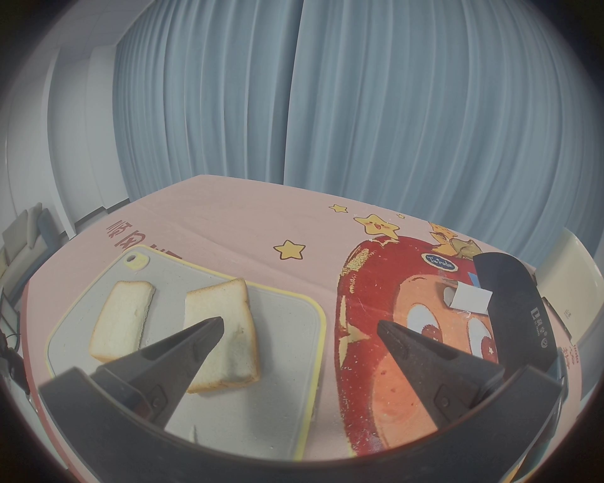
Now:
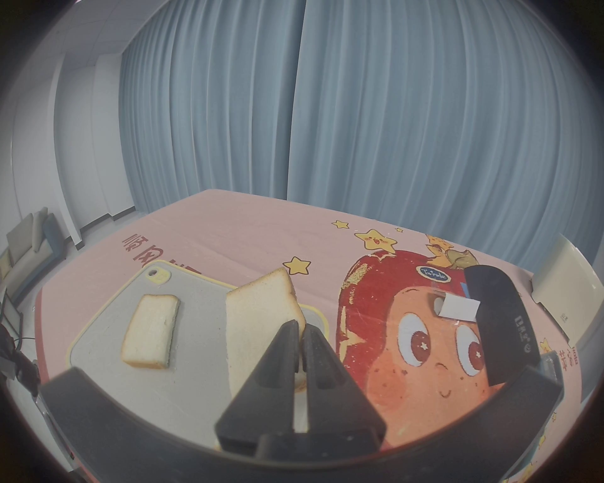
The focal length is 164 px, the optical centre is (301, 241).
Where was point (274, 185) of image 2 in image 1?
[270, 171]
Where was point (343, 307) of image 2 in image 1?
[343, 296]
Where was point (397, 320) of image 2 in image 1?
[404, 312]
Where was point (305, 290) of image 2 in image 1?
[298, 276]
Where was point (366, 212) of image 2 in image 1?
[365, 199]
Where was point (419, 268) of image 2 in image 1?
[424, 255]
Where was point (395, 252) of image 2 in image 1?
[398, 238]
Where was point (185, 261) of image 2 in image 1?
[166, 245]
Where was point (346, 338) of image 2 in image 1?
[347, 333]
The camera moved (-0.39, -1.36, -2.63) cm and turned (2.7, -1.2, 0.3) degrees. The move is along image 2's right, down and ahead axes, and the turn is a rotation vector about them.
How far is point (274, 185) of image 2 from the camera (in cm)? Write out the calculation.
In image 1: (270, 171)
Lens distortion: small
Without the rotation = (270, 171) rotated by (-2.7, 1.2, -0.3) degrees = (274, 180)
Parallax in y = 180 - 185 = -5 px, too small to triangulate
Estimated depth ~ 92.2 cm
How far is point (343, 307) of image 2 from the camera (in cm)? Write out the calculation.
In image 1: (343, 296)
Lens distortion: small
Without the rotation = (343, 296) rotated by (-2.7, 1.2, -0.3) degrees = (348, 305)
Parallax in x = 348 - 343 = 5 px, too small to triangulate
Estimated depth ~ 16.8 cm
